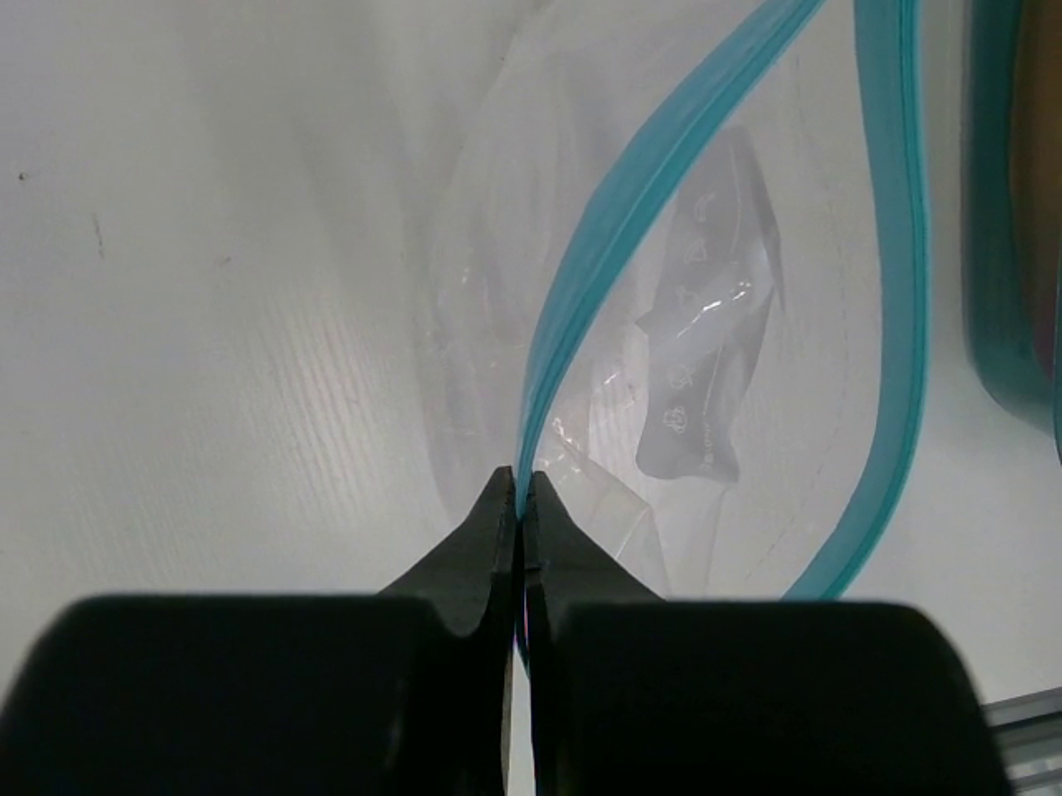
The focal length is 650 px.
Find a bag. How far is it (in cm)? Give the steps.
Pixel: (676, 272)
Opposite edges: (422, 298), (925, 298)
Size in pixels = 925 − 422 = 503 px
Physical size ≈ 22.1 cm
Depth = focal length × physical size / size in pixels = 650 × 22.1 / 503 = 28.6 cm
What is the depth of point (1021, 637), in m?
0.336
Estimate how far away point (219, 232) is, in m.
0.248
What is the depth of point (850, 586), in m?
0.317
